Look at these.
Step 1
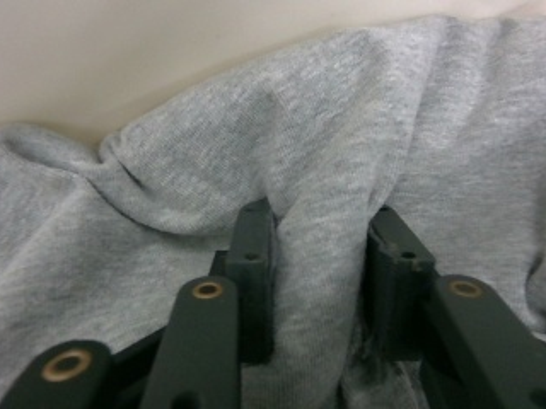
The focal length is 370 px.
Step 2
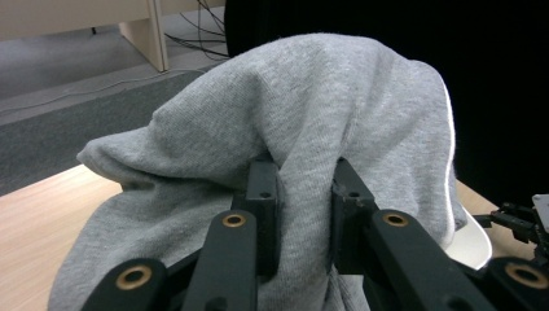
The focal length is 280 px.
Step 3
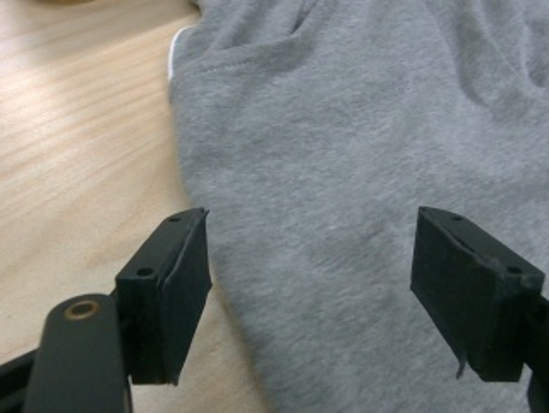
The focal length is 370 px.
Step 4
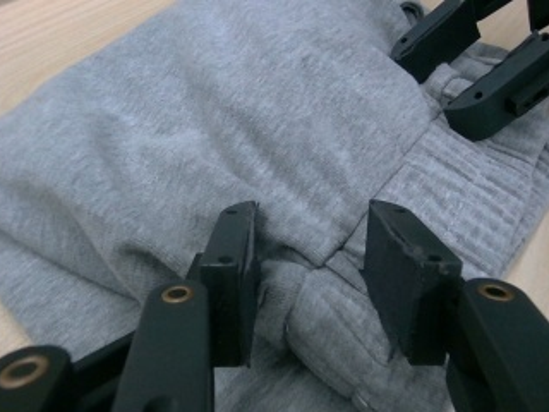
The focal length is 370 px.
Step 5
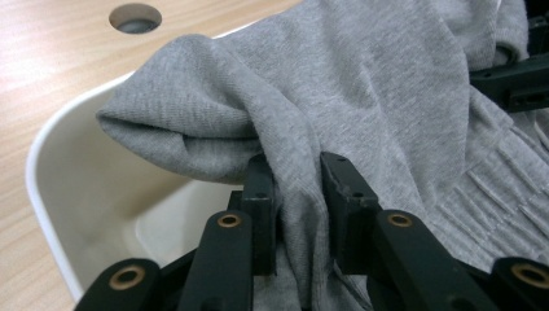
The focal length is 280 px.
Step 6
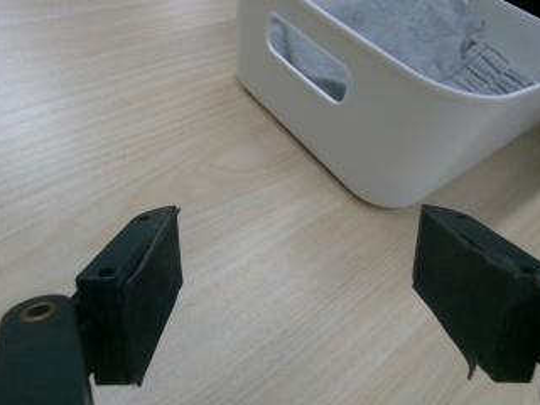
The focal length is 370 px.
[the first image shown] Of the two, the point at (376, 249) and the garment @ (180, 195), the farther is the garment @ (180, 195).
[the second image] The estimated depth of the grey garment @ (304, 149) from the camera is 0.088 meters.
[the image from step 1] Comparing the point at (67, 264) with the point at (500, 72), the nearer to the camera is the point at (67, 264).
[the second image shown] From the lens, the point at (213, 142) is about 0.099 meters away.
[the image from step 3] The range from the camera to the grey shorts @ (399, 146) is 0.152 meters.
